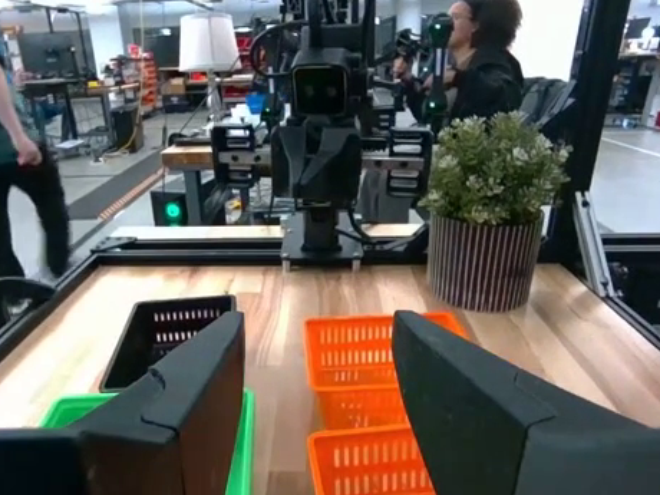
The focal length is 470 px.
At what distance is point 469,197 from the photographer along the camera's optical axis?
552 mm

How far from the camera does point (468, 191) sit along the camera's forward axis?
55.4 centimetres

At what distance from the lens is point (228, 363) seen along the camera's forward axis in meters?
0.08

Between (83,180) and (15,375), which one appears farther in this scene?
(83,180)

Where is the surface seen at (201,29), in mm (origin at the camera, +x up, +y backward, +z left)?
(908, -1892, 536)

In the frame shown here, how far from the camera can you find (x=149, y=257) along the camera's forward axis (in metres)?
0.73

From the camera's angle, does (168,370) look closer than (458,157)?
Yes

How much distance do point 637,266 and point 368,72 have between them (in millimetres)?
569

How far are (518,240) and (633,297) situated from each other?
12.53 inches

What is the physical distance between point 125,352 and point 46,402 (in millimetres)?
89

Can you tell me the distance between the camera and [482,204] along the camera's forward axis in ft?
1.80

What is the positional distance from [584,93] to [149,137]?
5.08 meters

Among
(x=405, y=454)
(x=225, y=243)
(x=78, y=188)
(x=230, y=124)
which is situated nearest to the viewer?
(x=405, y=454)

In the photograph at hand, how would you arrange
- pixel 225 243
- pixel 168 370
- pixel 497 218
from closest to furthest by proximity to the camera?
pixel 168 370, pixel 497 218, pixel 225 243

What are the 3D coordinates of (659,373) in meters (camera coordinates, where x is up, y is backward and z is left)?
(-0.127, -0.496, -0.329)

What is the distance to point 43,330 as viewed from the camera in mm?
548

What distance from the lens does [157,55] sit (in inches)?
181.36

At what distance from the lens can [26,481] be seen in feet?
0.11

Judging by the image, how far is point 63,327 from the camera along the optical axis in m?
0.56

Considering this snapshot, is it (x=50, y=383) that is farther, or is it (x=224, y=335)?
(x=50, y=383)

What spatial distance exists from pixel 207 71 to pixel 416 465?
1916 mm

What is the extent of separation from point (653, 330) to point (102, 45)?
5.20 meters

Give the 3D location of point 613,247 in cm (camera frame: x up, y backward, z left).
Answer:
(0.0, -74.5, -42.6)
